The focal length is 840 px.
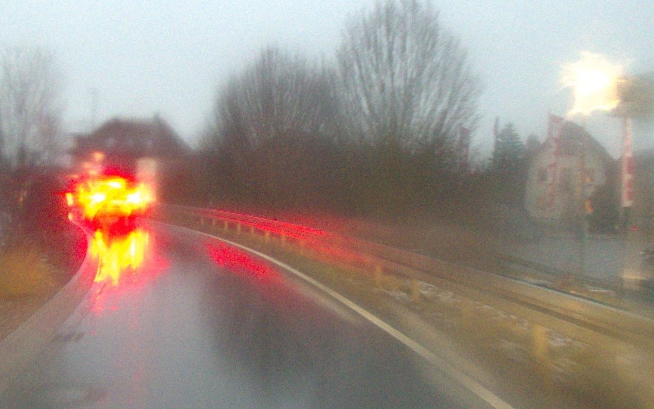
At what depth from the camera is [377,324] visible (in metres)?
10.1

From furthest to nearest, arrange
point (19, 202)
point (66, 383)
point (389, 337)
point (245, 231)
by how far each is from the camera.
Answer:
1. point (245, 231)
2. point (19, 202)
3. point (389, 337)
4. point (66, 383)

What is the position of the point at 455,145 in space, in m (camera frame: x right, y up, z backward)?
(3.53, 1.55, -23.19)

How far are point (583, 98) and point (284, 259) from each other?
37.6ft

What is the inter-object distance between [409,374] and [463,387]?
456mm

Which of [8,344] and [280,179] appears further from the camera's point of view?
[280,179]

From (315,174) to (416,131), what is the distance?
1140cm

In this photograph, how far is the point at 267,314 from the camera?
33.1 metres

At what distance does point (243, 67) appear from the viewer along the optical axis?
115 feet

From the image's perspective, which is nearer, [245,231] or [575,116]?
[575,116]

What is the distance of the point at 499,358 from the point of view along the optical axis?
8079 mm

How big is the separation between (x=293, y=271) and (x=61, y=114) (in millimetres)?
5243

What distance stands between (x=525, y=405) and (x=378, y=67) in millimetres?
17207

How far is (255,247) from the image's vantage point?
861 inches

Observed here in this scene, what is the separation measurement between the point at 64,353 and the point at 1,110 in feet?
21.0

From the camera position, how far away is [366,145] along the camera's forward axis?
22876mm

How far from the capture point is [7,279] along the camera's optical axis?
1017cm

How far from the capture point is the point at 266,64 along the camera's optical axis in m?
34.6

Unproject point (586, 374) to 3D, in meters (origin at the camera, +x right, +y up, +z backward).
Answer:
(2.24, -1.41, -7.41)

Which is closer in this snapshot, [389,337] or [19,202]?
[389,337]

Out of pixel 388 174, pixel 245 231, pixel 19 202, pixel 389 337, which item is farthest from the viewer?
pixel 245 231

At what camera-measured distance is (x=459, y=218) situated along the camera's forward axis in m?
38.1

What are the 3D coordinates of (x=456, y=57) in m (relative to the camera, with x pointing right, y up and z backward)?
(3.51, 3.77, -22.82)
